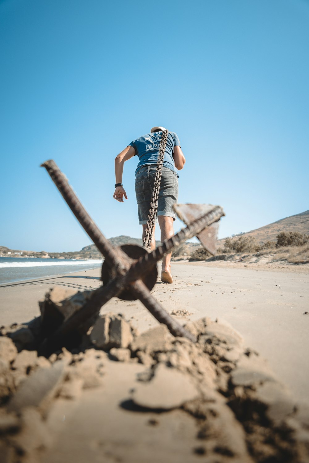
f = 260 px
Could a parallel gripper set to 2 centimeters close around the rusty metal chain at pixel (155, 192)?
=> no
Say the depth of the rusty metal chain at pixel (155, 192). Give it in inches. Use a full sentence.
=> From the lens, the rusty metal chain at pixel (155, 192) is about 92.6 inches away.
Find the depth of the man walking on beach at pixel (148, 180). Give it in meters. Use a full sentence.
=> Measured from the camera, the man walking on beach at pixel (148, 180) is 2.764 meters away.
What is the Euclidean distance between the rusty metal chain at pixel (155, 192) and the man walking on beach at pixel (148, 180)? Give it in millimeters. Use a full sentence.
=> The distance separating the rusty metal chain at pixel (155, 192) and the man walking on beach at pixel (148, 180) is roughly 459 millimeters.
